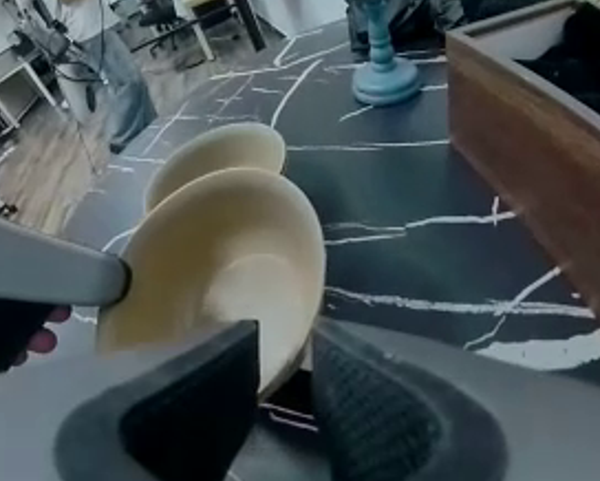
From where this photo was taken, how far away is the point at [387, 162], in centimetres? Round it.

Approximately 26 cm.

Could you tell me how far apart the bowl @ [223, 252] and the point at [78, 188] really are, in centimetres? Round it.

~228 cm

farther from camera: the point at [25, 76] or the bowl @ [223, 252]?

Farther: the point at [25, 76]

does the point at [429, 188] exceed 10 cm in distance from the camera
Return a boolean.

True

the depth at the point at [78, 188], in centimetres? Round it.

I'd estimate 193 cm.

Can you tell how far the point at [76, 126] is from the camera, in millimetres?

Roughly 2677 mm.

